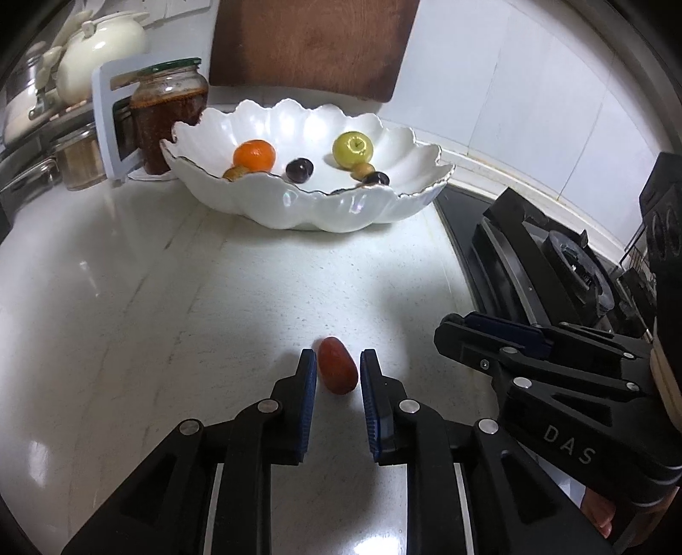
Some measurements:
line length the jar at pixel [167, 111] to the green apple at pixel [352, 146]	22 cm
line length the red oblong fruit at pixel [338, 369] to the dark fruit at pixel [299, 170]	20 cm
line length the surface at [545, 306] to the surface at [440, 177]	15 cm
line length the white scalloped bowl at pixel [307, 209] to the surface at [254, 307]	7 cm
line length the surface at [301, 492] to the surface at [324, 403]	5 cm
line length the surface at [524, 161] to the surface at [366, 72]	32 cm
